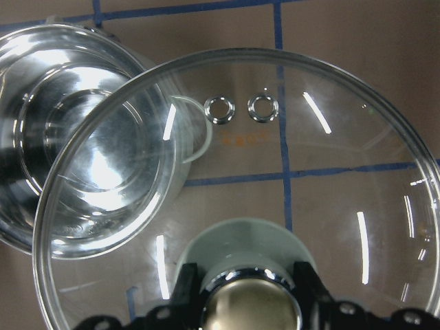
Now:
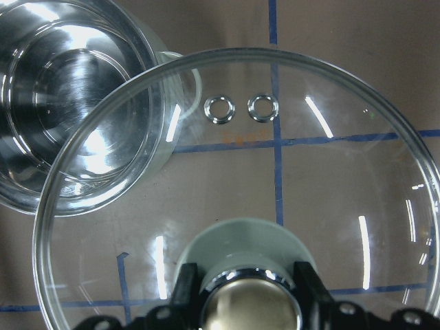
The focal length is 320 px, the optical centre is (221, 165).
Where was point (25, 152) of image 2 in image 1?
[37, 193]
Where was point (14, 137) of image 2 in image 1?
[27, 180]
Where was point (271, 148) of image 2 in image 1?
[282, 179]
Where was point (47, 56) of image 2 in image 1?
[58, 97]
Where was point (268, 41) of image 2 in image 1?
[275, 74]
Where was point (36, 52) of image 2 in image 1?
[46, 94]
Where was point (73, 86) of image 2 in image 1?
hidden
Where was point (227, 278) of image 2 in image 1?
moved
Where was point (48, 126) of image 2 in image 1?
hidden
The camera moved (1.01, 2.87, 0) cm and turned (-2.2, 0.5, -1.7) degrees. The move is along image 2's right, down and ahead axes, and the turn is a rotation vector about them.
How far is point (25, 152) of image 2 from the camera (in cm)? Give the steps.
Match in image 1: (37, 193)
Lens distortion: small
With the camera's turn undone = (37, 193) rotated by (2.2, -0.5, 1.7) degrees = (33, 175)
Disparity in y = 175 - 152 = 23 px
Pixels from centre = 175 - 165 = 10 px
Depth = (focal length * move down - pixels from centre * move ahead) / disparity = (320 * 2.87 - 10 * 0) / 23 = (918.4 - 0) / 23 = 918.4 / 23 = 39.9 cm
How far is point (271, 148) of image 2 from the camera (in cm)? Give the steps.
Match in image 1: (282, 179)
Lens distortion: small
With the camera's turn undone = (282, 179) rotated by (2.2, -0.5, 1.7) degrees = (279, 168)
Disparity in y = 168 - 148 = 20 px
Pixels from centre = 168 - 165 = 3 px
Depth = (focal length * move down - pixels from centre * move ahead) / disparity = (320 * 2.87 - 3 * 0) / 20 = (918.4 - 0) / 20 = 918.4 / 20 = 45.9 cm
